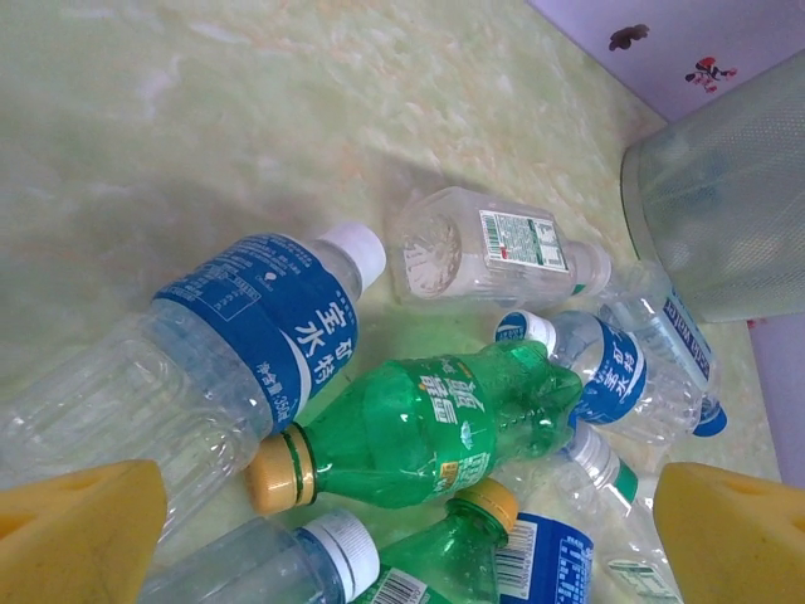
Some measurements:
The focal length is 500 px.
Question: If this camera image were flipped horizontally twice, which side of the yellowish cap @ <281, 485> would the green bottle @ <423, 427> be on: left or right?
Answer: right

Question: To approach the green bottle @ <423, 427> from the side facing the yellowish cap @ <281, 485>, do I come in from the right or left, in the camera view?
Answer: left

